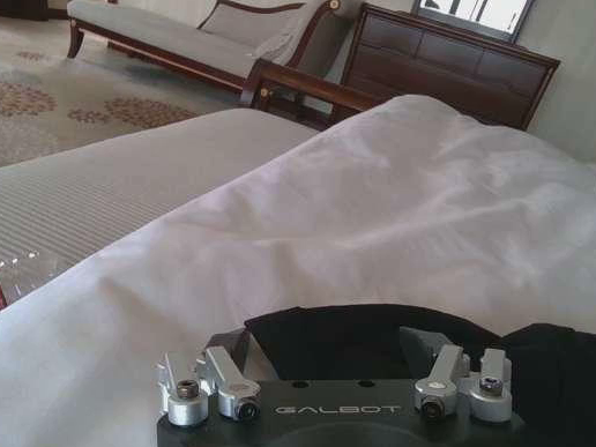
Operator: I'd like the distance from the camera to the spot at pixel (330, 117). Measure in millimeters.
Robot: 3108 millimeters
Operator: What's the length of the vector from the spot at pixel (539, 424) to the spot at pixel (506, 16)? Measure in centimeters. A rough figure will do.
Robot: 324 centimeters
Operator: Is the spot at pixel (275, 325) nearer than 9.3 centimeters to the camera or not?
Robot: no
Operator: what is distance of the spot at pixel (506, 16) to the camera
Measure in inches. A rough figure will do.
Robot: 114 inches
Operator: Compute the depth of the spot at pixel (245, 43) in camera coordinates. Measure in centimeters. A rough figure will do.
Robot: 338 centimeters
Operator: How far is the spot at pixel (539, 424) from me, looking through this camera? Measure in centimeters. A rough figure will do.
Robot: 22 centimeters
